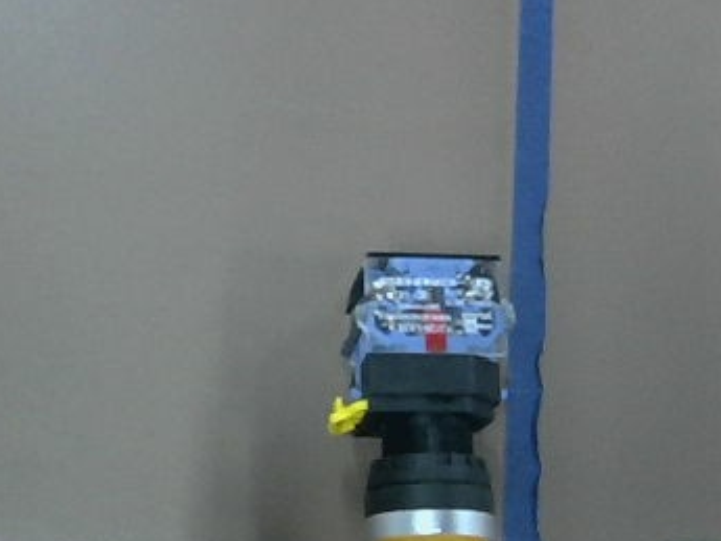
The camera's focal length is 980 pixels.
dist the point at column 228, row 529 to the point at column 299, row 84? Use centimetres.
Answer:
12 cm
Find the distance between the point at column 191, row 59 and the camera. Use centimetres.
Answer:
27 cm
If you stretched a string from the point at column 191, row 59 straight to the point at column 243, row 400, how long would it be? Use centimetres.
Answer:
9 cm
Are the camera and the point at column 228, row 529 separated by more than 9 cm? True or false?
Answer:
true
